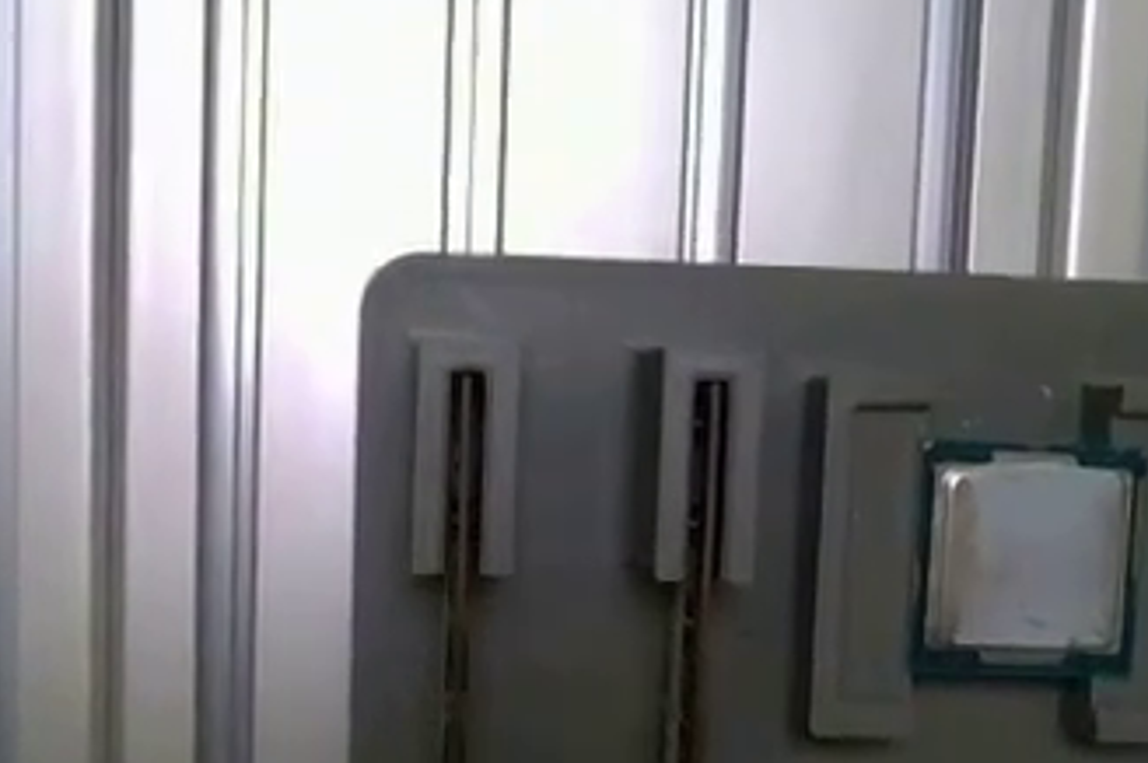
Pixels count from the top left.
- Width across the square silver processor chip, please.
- 1.3 inches
